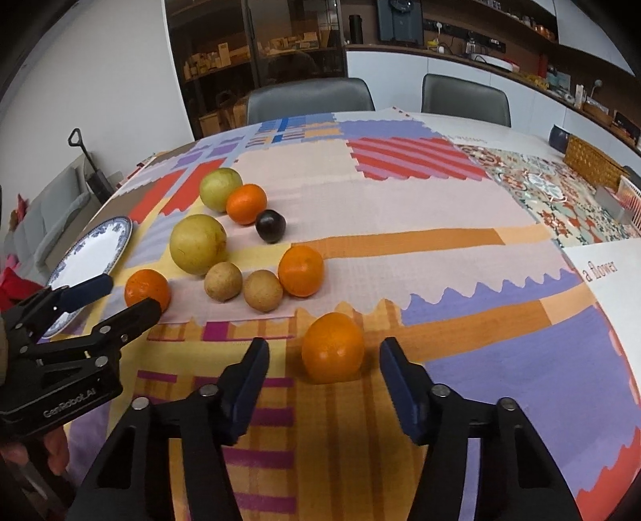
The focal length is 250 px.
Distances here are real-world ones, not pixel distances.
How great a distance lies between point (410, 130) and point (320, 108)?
1.026 ft

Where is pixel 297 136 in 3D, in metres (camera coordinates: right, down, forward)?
(-0.052, -0.272, 0.426)

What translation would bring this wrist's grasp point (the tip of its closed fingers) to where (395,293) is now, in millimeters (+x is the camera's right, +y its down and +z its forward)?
(47, -25, 34)

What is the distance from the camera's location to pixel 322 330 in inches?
4.74

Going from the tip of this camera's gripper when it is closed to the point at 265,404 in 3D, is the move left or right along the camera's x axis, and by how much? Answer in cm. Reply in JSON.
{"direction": "left", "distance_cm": 3.4}

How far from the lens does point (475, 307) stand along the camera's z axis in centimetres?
14.8

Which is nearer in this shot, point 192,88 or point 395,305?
point 395,305

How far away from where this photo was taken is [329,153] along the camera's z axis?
0.344m

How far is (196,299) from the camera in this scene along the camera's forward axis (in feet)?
0.574

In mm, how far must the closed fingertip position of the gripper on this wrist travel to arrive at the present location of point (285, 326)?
37

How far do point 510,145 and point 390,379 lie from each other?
633 mm

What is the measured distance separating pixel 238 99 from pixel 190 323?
1.406m

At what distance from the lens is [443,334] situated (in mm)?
139

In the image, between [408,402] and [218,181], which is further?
[218,181]

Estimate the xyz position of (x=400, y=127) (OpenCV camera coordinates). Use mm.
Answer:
(161, -316, 437)

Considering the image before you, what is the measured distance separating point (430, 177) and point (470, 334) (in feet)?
0.697

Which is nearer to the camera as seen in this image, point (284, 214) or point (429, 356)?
point (429, 356)

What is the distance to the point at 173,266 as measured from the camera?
0.205m

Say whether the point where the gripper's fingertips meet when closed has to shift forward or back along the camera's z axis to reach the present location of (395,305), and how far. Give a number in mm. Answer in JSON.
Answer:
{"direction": "forward", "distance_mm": 28}

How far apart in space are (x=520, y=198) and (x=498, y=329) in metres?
0.224

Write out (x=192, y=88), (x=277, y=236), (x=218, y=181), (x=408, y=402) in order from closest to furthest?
(x=408, y=402), (x=277, y=236), (x=218, y=181), (x=192, y=88)

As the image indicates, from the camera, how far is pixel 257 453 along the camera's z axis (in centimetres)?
10.2

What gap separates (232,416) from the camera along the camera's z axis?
6.8cm

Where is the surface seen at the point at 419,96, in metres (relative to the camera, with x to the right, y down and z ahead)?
(0.463, -0.873, 0.902)

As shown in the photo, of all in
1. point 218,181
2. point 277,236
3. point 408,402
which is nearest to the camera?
point 408,402

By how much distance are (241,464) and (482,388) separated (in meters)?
0.141

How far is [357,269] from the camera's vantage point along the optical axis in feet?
0.595
